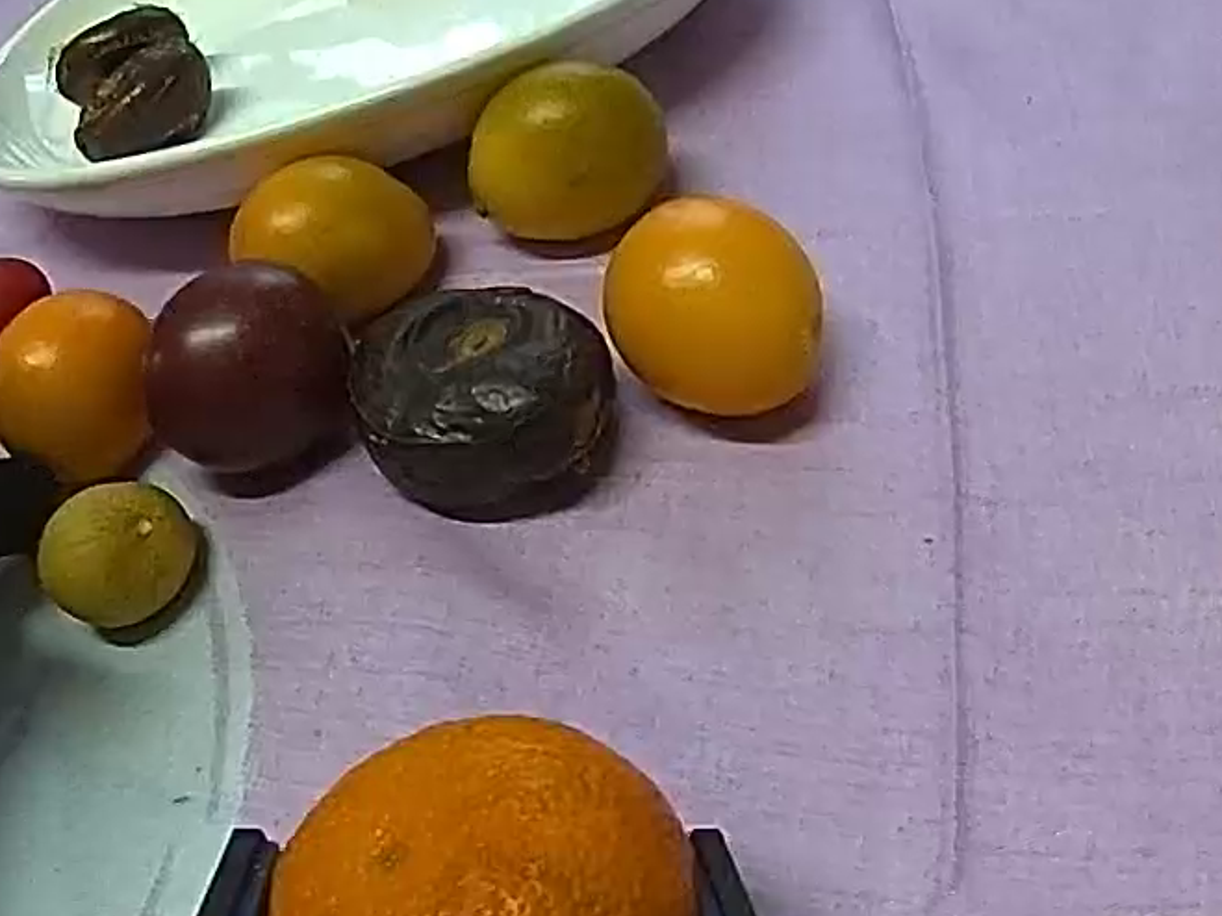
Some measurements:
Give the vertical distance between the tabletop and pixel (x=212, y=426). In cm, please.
About 1.9 centimeters.
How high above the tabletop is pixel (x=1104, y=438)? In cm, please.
About 0.0 centimeters.
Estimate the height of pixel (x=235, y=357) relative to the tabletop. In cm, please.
About 2.8 centimeters.
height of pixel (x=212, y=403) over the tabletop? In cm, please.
About 2.3 centimeters.
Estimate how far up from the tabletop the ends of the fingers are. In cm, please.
About 1.7 centimeters.
